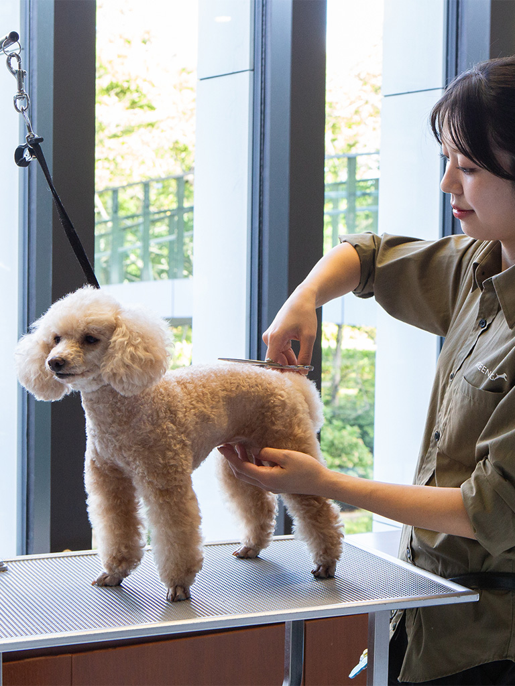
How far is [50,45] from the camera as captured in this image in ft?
5.08

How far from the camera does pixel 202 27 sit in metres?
2.07

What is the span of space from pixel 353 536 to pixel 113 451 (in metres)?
1.22

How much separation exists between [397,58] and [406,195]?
0.51 meters

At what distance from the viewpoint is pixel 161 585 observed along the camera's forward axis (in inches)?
46.0

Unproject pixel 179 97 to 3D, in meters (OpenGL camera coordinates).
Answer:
(-0.25, 0.79, -2.17)

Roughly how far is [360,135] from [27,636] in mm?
2191

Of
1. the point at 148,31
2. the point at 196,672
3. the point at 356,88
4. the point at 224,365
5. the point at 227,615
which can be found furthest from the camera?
the point at 356,88

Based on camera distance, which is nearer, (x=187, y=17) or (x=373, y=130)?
(x=187, y=17)

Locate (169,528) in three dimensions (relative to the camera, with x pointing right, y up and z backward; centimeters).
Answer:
(-14, -30, -109)

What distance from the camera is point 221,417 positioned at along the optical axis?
1150 millimetres

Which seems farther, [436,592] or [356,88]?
[356,88]

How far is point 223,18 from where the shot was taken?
2049 mm

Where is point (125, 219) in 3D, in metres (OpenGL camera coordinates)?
(-0.43, 0.40, -2.20)

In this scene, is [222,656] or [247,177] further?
[247,177]

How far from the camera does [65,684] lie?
4.35 feet

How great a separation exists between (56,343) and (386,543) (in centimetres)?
146

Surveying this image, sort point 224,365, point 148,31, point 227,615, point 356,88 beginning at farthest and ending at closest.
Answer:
point 356,88, point 148,31, point 224,365, point 227,615

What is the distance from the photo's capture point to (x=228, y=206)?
2.08m

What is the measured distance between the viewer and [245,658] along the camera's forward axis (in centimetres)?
149

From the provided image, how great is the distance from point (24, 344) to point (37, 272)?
20.9 inches

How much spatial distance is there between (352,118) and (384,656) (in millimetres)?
2021

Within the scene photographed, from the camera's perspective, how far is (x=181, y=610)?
3.39ft
